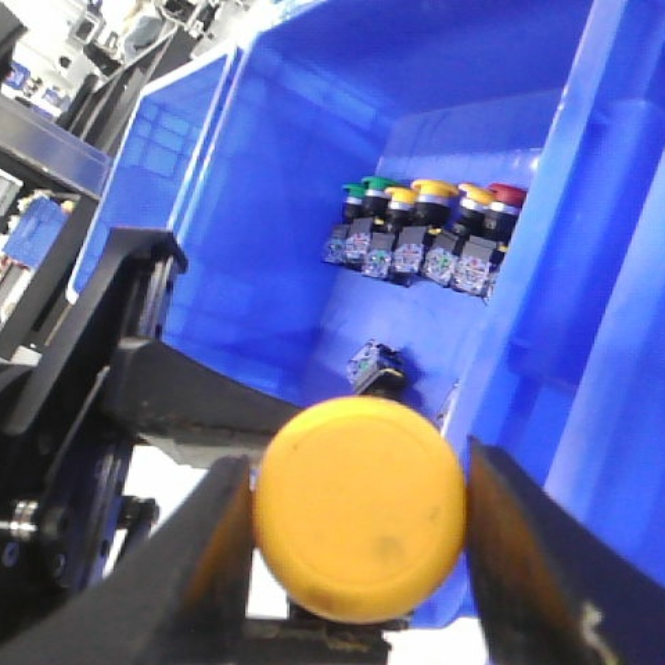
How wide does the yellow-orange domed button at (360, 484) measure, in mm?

It measures about 33 millimeters.

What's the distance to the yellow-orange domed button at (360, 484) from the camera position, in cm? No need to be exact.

11 centimeters, roughly.

